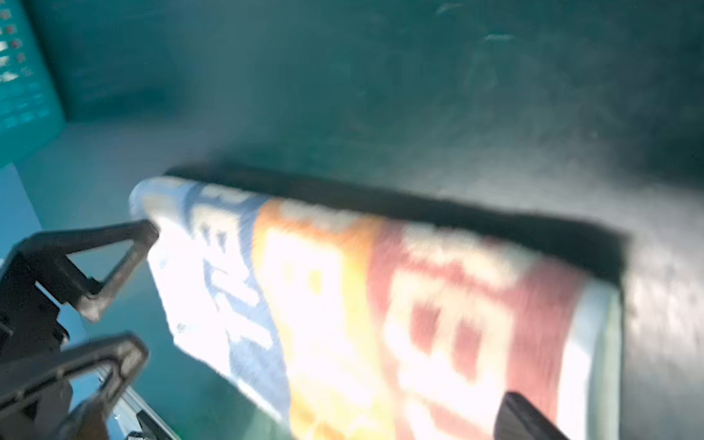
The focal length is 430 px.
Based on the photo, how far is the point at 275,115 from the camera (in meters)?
0.181

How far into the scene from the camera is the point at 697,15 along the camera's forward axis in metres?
0.095

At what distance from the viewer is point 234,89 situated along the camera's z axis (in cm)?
18.9

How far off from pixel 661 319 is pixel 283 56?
0.456 ft

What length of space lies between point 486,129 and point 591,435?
80 mm

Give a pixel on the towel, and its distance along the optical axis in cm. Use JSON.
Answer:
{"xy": [372, 339], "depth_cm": 16.8}

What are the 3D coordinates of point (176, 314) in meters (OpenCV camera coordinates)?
(-0.125, 0.062, 0.297)

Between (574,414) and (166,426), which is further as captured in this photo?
(166,426)

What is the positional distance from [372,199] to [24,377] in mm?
157

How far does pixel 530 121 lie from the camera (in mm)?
122

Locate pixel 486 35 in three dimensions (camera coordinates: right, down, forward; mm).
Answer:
(35, -47, 118)

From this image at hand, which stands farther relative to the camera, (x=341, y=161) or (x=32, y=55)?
(x=32, y=55)

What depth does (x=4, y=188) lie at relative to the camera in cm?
58.7

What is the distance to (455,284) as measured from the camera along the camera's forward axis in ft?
0.467

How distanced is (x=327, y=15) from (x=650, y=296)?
0.393 feet

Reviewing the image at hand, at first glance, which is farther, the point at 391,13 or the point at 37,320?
the point at 37,320

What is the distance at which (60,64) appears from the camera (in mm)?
302

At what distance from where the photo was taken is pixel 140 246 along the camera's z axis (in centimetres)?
25.6
